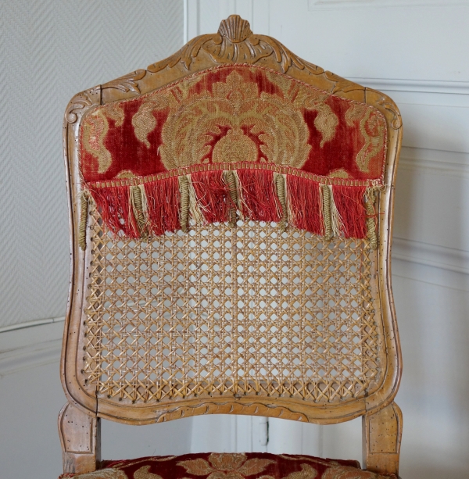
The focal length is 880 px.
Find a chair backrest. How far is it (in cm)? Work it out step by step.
Position in the image: (230, 237)
Edges: (227, 412), (234, 16)
Apparent size = sqrt((234 - 227)**2 + (412 - 16)**2) = 396 px
Physical size ~ 54.8 cm
Distance from the camera = focal length * physical size / apparent size = 880 * 54.8 / 396 = 121.8 cm
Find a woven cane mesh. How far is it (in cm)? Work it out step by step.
Position in the image: (230, 314)
Edges: (87, 312), (373, 316)
Apparent size = sqrt((373 - 87)**2 + (316 - 312)**2) = 286 px
Physical size ~ 40.6 cm
Distance from the camera = focal length * physical size / apparent size = 880 * 40.6 / 286 = 124.9 cm
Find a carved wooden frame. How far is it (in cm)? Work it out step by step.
Position in the image: (164, 75)
Edges: (208, 34), (255, 412)
Apparent size = sqrt((255 - 208)**2 + (412 - 34)**2) = 381 px
Physical size ~ 52.2 cm
Distance from the camera = focal length * physical size / apparent size = 880 * 52.2 / 381 = 120.6 cm
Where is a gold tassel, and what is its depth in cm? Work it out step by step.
Position in the image: (370, 217)
Edges: (369, 188), (373, 248)
Apparent size = sqrt((373 - 369)**2 + (248 - 188)**2) = 60 px
Physical size ~ 8.4 cm
Distance from the camera = focal length * physical size / apparent size = 880 * 8.4 / 60 = 123.2 cm
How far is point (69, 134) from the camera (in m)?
1.19
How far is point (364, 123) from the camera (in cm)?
120.9
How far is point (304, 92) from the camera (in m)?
1.21
